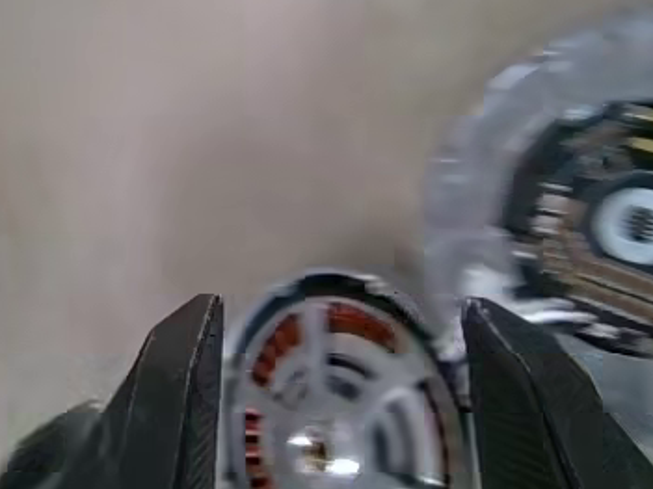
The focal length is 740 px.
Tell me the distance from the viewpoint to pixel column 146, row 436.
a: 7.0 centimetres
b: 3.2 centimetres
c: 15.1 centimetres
a: 7.0 centimetres
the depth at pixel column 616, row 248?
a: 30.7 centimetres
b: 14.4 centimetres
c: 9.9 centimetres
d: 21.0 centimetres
b: 14.4 centimetres
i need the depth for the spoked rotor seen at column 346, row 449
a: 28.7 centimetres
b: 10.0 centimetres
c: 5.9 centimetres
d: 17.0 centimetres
d: 17.0 centimetres
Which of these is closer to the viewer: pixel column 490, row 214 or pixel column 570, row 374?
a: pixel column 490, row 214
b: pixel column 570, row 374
b: pixel column 570, row 374
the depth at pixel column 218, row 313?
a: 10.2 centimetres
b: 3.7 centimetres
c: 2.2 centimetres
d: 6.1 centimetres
a: 10.2 centimetres
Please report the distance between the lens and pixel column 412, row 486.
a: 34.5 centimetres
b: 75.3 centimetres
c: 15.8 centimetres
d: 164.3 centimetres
c: 15.8 centimetres
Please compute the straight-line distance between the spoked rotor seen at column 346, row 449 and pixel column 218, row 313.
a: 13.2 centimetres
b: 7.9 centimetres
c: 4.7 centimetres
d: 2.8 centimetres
b: 7.9 centimetres
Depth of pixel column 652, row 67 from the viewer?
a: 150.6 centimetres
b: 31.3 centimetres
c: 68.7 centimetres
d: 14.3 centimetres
d: 14.3 centimetres
